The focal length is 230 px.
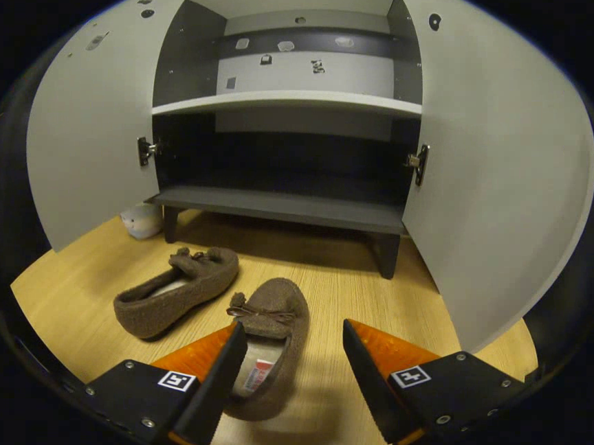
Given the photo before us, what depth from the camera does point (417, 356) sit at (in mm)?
77

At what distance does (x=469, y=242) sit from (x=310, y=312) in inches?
9.74

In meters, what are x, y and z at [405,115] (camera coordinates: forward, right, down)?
(0.282, 0.176, -0.195)

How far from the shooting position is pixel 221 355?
90mm

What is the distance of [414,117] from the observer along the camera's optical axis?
0.274m

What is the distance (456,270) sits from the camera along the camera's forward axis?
6.22 inches

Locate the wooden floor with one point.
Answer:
(76, 299)

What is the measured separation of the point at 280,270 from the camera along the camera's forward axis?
0.393m

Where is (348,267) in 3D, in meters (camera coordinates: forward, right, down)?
(0.407, 0.101, 0.098)

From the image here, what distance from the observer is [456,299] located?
0.147 metres

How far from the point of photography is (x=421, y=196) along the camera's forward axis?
25.3cm

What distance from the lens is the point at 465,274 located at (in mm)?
143

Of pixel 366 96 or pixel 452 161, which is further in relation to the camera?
pixel 366 96

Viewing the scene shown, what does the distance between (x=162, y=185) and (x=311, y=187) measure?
316mm

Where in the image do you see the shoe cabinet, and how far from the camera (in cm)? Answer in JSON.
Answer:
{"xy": [282, 207], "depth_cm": 35.7}

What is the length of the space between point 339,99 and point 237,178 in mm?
316

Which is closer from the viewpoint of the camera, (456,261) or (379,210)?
(456,261)

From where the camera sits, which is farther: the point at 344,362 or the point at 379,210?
the point at 379,210

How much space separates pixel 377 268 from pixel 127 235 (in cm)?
60.1
